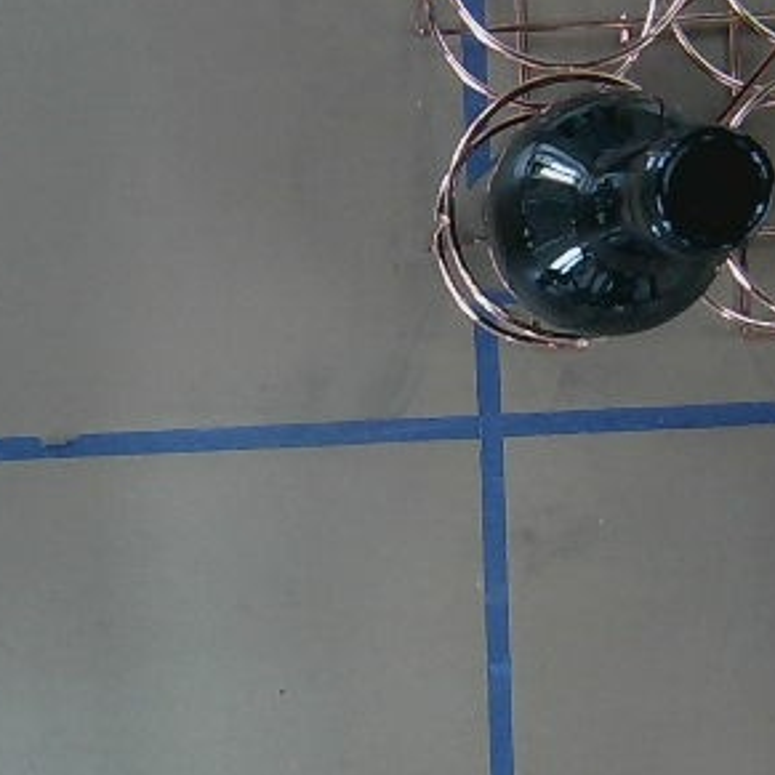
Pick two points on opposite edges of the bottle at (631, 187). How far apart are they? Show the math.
True size ≈ 6.7 cm
Endpoints: (574, 331), (664, 106)
Size in pixels = √((664 - 574)² + (331 - 106)²) = 242 px
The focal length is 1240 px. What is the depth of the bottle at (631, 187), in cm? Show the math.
Depth = focal length · true size / size in pixels = 1240 · 6.7 / 242 = 34.3 cm
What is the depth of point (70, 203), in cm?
51.9
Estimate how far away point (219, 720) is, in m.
0.53
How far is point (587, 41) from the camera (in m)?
0.51
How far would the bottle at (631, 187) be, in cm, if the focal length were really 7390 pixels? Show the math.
Depth = focal length · true size / size in pixels = 7390 · 6.7 / 242 = 204.6 cm
